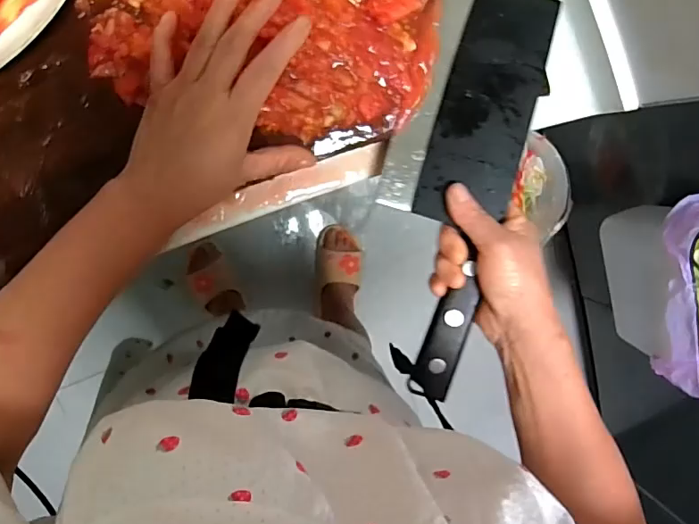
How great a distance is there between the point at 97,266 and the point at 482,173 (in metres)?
0.254

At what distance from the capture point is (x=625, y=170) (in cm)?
109.1

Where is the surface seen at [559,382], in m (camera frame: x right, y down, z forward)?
(0.135, 0.075, 0.328)

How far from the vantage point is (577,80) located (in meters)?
0.422

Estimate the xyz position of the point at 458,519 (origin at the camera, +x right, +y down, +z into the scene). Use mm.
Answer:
(45, 104, 203)

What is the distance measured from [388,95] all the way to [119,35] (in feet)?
0.606

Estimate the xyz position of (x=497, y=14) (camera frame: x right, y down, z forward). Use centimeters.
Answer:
(10.5, -17.9, 35.7)

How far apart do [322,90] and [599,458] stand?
11.89 inches

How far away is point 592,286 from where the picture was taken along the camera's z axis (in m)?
1.143

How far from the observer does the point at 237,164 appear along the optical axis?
0.326 metres

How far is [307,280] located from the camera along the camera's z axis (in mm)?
1156

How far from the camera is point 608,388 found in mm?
1181

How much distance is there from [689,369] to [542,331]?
0.467 meters

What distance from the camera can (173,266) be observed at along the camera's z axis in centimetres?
110.4

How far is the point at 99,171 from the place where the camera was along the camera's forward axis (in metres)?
0.342

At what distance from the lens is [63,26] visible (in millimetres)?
318
